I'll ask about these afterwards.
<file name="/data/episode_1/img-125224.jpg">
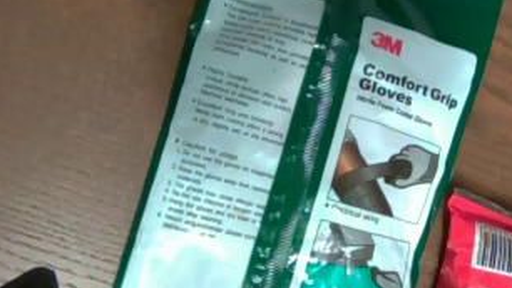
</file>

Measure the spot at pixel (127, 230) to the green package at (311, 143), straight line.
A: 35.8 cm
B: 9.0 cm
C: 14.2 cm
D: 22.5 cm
B: 9.0 cm
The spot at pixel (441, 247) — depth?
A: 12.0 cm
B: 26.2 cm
B: 26.2 cm
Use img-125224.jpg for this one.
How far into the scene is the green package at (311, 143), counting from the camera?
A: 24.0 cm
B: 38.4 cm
A: 24.0 cm
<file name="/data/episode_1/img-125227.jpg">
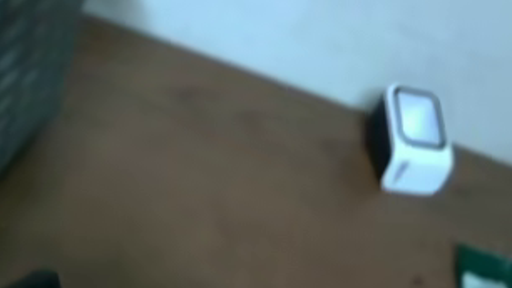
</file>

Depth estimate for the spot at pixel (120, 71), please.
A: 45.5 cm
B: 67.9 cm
B: 67.9 cm
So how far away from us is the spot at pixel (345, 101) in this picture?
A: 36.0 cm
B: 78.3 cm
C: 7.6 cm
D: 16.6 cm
B: 78.3 cm
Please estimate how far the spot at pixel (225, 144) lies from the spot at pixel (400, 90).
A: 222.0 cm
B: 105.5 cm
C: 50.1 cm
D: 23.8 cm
D: 23.8 cm
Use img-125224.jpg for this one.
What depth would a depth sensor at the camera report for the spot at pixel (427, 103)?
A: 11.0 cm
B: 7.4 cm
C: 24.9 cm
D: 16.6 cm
C: 24.9 cm
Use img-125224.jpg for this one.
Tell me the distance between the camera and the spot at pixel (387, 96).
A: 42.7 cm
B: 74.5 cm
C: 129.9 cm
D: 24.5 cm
D: 24.5 cm
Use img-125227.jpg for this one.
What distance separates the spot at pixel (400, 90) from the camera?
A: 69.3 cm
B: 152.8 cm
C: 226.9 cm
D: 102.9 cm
A: 69.3 cm
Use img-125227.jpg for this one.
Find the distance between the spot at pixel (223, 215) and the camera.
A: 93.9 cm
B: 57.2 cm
B: 57.2 cm
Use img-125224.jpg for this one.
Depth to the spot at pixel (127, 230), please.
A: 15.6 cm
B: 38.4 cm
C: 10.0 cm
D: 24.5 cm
D: 24.5 cm
